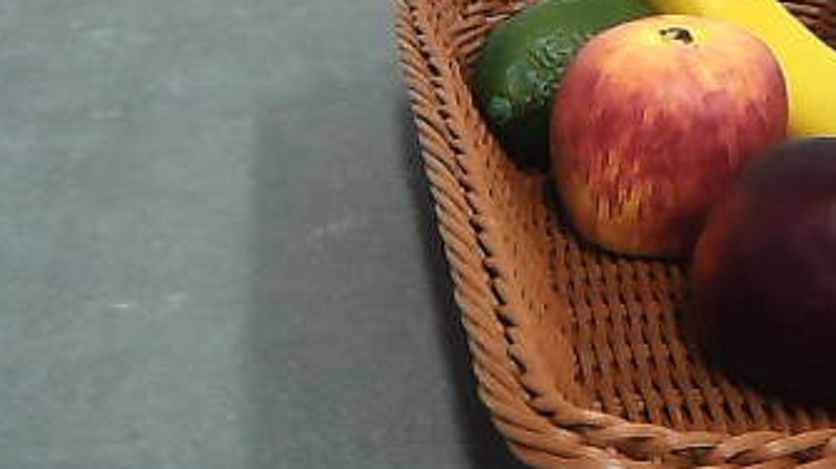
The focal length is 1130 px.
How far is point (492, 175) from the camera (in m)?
0.34
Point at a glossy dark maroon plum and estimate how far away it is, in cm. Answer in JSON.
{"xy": [822, 278], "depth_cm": 26.5}
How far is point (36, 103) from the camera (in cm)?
51.1
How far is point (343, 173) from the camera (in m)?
0.44
